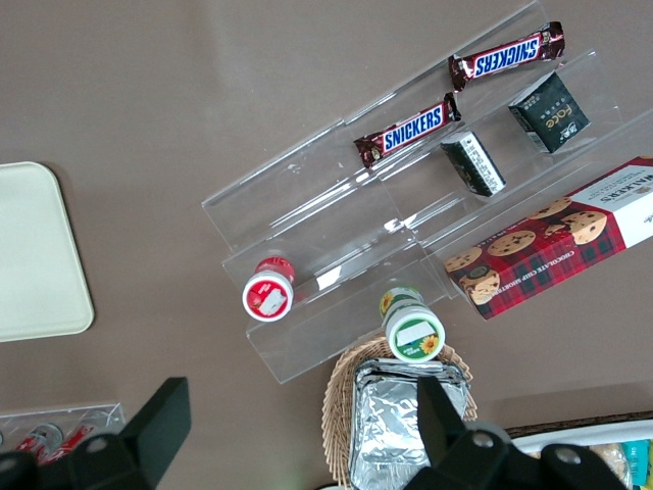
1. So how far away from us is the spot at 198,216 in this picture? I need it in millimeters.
About 576mm.
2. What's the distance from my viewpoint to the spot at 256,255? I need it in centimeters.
Roughly 55.4cm.
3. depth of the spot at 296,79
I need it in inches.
Roughly 21.2in from the viewpoint.
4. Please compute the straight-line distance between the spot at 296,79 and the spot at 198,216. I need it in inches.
Around 9.2in.
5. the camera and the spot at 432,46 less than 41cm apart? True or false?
False
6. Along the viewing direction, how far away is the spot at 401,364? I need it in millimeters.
Maybe 572mm.
